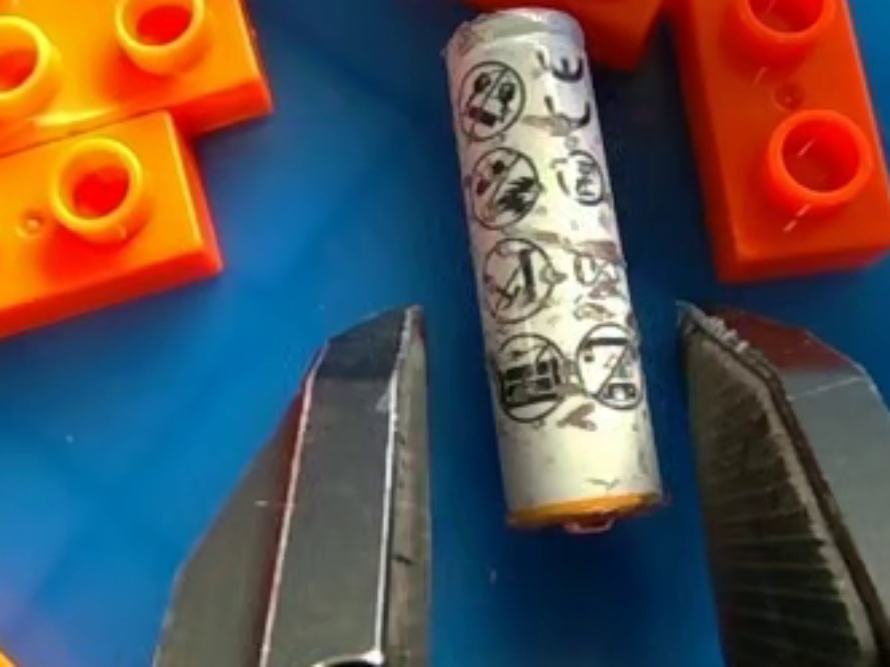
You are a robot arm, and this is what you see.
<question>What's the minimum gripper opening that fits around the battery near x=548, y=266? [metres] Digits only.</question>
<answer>0.014</answer>
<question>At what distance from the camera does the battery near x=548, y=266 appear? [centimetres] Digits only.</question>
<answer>10.0</answer>
